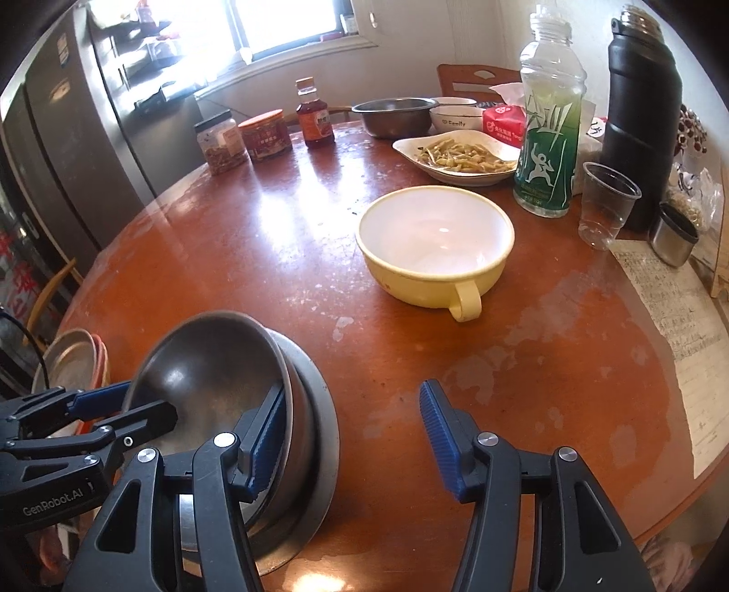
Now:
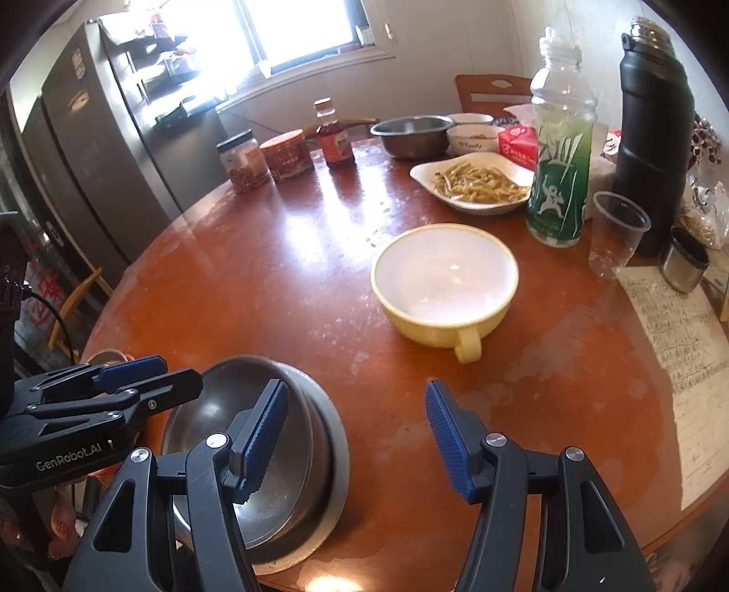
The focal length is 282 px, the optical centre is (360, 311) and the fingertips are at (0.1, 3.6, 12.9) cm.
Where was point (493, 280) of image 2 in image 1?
[486, 239]
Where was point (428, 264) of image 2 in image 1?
[416, 225]
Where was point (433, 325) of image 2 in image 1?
[427, 277]
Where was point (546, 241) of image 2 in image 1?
[535, 211]
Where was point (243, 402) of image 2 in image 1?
[217, 368]
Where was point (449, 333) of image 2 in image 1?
[444, 287]
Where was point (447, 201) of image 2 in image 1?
[432, 170]
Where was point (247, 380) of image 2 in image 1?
[220, 343]
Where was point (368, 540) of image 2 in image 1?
[358, 532]
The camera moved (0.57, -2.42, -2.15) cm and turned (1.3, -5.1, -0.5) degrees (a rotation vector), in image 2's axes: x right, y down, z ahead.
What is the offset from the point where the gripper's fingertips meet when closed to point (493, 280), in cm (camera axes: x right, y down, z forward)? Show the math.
Same point in image 1: (486, 239)
Lens distortion: too large to triangulate
Depth by eye ≈ 20.6 cm
Right of the camera ≈ 10.7 cm
Down from the camera ≈ -2.4 cm
From the fingertips = (right, down, depth) − fingertips = (10.7, -2.4, 20.6) − (0.1, 3.6, 12.9) = (10.6, -6.0, 7.7) cm
Would the fingertips close on that exact spot? no
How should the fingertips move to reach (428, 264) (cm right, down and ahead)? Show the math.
Same point in image 1: (416, 225)
Lens distortion: too large to triangulate
Depth by eye ≈ 24.2 cm
Right of the camera ≈ 6.0 cm
Down from the camera ≈ -4.1 cm
From the fingertips = (right, down, depth) − fingertips = (6.0, -4.1, 24.2) − (0.1, 3.6, 12.9) = (5.9, -7.7, 11.3) cm
Would the fingertips close on that exact spot? no
